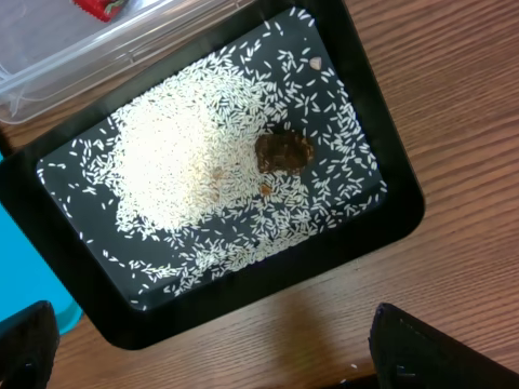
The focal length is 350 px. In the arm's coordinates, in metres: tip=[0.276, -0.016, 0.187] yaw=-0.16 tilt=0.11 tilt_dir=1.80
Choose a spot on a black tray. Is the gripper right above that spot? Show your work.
Black tray: pixel (132, 329)
Where the gripper would land: (223, 158)
Offset right in the picture: about -0.079 m
Offset up in the picture: about -0.156 m
Picture right, in the arm's axes = (cos(yaw), sin(yaw)) = (cos(-0.16), sin(-0.16)) = (0.987, -0.159)
Picture up, in the arm's axes = (-sin(yaw), cos(yaw)) = (0.159, 0.987)
Move = offset right * picture right + offset up * picture up = -0.079 * (0.987, -0.159) + (-0.156) * (0.159, 0.987) = (-0.103, -0.141) m
Goal = tip + move = (0.276, -0.016) + (-0.103, -0.141) = (0.173, -0.157) m
Distance to move = sqrt((-0.103)^2 + (-0.141)^2) = 0.175 m
Lined up (within 0.02 m)? 0.175 >= 0.02, so no
